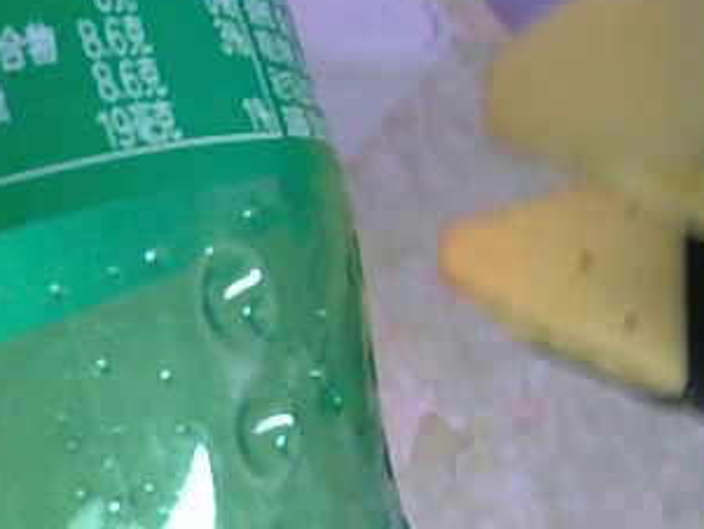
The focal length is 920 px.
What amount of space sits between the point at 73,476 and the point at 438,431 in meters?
0.408

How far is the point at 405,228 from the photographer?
518 millimetres

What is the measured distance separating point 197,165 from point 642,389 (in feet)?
0.633

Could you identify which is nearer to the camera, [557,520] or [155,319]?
[155,319]

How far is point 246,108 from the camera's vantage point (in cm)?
6.4

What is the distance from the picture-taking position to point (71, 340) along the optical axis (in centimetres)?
5.2

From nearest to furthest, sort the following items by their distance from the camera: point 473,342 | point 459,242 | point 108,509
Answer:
point 108,509
point 459,242
point 473,342

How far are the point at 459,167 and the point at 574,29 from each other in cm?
44.3

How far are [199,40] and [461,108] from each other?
22.06 inches

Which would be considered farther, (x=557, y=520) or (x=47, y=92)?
(x=557, y=520)

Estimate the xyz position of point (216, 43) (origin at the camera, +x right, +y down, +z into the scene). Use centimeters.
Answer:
(-0.9, -1.5, 6.3)

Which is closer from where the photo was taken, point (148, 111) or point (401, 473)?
point (148, 111)

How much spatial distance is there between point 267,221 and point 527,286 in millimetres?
167

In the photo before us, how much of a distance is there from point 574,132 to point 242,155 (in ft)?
0.257

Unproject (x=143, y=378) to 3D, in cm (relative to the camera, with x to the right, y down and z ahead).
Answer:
(-1.3, 0.7, 5.4)

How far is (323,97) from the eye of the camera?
0.436 meters

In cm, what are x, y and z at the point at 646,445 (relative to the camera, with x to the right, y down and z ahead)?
(16.0, 10.0, 52.7)

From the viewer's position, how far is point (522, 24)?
765 mm

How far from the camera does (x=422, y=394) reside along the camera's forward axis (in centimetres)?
45.8

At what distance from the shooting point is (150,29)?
0.058m

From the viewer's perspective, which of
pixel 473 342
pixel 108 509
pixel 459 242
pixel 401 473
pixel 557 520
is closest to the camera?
pixel 108 509

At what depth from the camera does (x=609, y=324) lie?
22.0 centimetres

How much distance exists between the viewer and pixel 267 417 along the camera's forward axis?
59mm
